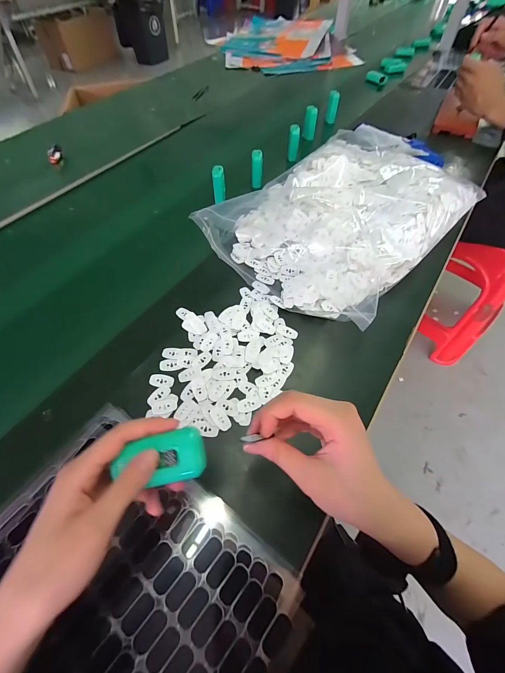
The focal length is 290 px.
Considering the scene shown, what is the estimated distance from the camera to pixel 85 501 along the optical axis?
189 millimetres

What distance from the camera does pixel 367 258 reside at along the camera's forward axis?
448 mm

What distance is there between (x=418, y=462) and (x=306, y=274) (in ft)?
2.81

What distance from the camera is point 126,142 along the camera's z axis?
0.82 m

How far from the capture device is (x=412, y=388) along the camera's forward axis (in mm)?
1127

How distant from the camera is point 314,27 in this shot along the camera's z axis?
122.7 centimetres

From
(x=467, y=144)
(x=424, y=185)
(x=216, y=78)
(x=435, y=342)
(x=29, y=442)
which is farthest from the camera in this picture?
(x=435, y=342)

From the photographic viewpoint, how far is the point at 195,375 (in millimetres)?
386

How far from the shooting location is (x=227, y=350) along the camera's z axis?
0.41m

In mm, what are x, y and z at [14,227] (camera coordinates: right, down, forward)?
(-466, -213, 552)

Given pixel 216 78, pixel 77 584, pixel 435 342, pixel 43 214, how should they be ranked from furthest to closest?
1. pixel 435 342
2. pixel 216 78
3. pixel 43 214
4. pixel 77 584

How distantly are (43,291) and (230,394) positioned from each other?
39.4 centimetres

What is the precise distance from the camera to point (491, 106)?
0.69 metres

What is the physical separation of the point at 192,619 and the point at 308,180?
0.63m

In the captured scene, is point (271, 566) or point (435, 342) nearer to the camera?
point (271, 566)

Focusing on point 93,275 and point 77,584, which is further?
point 93,275

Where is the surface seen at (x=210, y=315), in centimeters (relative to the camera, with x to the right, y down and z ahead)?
(-6.4, -3.2, 43.4)

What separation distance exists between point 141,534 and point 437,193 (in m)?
0.63

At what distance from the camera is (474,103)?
2.322 ft

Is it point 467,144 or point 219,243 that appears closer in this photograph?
point 219,243

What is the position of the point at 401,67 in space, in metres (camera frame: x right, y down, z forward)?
(0.502, -0.913, 0.997)

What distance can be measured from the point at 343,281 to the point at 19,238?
0.59 m

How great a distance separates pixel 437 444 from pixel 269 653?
39.25 inches
